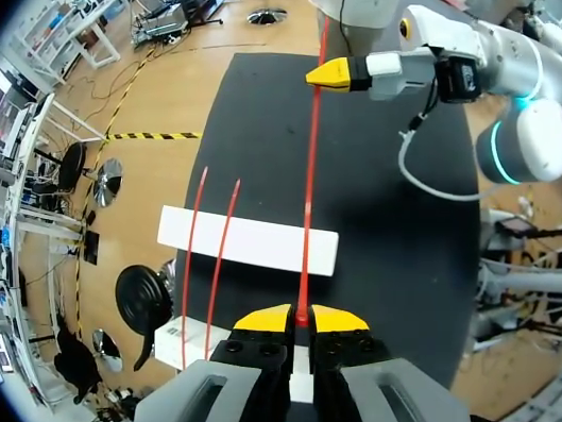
(1) Compute the depth of the white block at pixel (248, 241) in camera coordinates. Answer in metres. No need to be exact. Leave out the unit.
Solution: 0.31
(2) What's the distance to the surface at (391, 62) from the camera position (metres)? No need to be exact. Leave out the unit.
Solution: 0.15
(3) what is distance between the surface at (391, 62) and the white block at pixel (248, 241)
Answer in metres. No need to be exact. Leave out the unit.
Solution: 0.28
